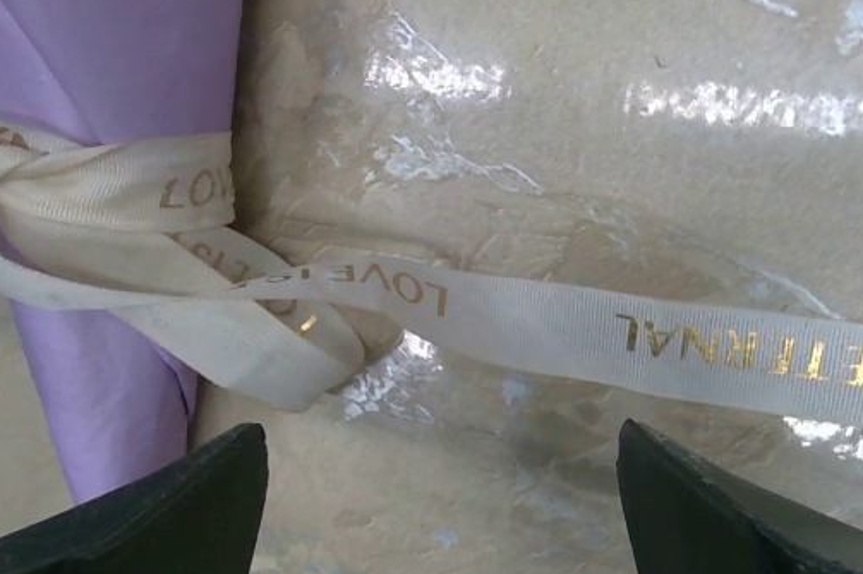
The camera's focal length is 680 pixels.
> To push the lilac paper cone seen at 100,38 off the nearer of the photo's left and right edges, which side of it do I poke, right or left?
right
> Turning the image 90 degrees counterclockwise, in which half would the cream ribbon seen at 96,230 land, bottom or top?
bottom
